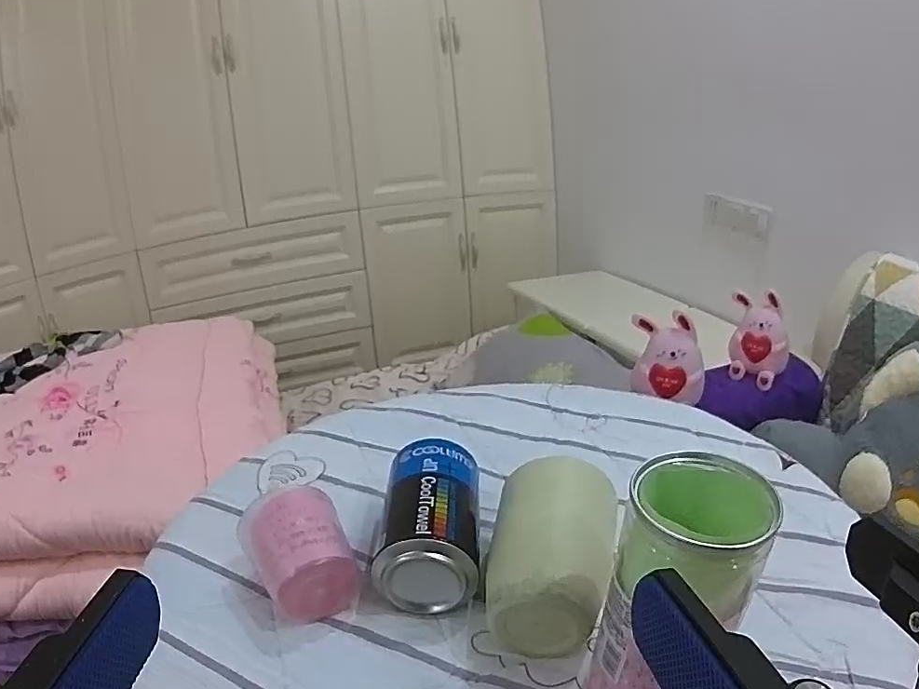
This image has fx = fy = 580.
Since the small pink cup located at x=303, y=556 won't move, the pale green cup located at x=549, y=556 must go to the left in the image to meet it.
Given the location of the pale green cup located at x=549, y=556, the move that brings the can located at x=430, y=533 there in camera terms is 6.2 cm right, 0.8 cm down and 2.9 cm back.
